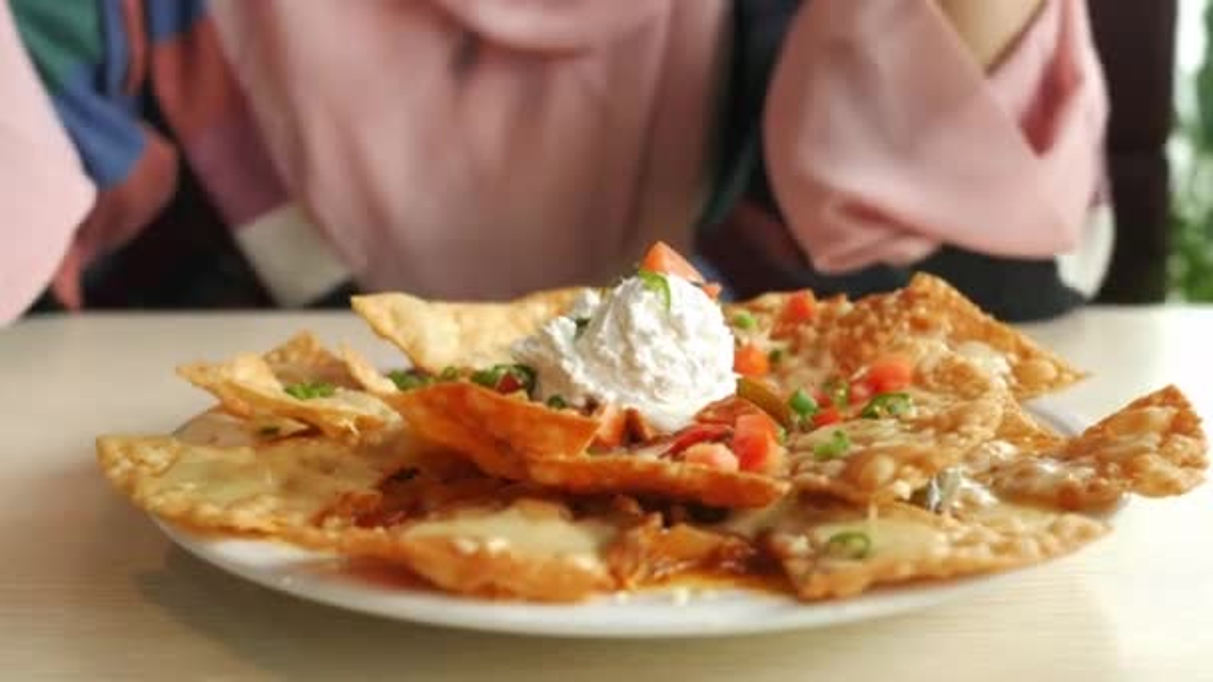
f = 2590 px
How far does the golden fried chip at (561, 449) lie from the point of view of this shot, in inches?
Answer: 26.4
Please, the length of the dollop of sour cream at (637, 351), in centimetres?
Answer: 6.4
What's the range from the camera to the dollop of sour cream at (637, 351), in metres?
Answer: 0.753
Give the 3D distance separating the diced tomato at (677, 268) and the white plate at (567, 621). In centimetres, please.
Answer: 18.9
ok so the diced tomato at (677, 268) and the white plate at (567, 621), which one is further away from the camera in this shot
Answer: diced tomato
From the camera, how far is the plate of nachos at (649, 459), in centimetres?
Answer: 66.9
